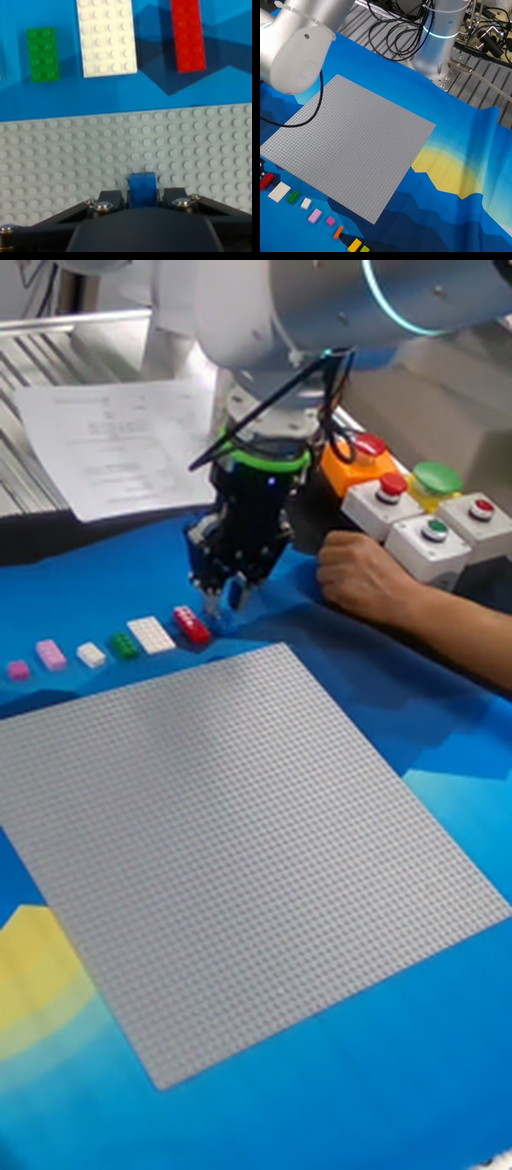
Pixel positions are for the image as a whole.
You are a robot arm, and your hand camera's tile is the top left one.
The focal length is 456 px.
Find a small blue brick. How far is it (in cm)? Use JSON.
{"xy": [143, 185], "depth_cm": 27.2}
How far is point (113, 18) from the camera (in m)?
0.271
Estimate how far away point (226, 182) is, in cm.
28.5
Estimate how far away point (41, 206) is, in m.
0.285
